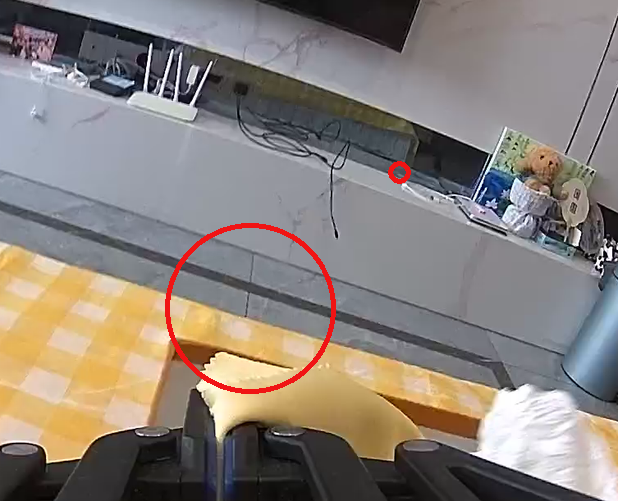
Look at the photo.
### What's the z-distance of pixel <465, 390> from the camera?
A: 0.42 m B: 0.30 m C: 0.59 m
C

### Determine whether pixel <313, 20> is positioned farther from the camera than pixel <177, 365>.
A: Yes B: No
A

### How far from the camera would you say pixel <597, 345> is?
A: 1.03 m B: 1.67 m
B

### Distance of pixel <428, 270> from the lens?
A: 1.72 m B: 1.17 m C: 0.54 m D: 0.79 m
A

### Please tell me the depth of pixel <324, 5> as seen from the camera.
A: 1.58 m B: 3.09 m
A

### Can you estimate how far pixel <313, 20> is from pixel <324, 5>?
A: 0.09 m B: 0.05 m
B

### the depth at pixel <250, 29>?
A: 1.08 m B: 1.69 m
B

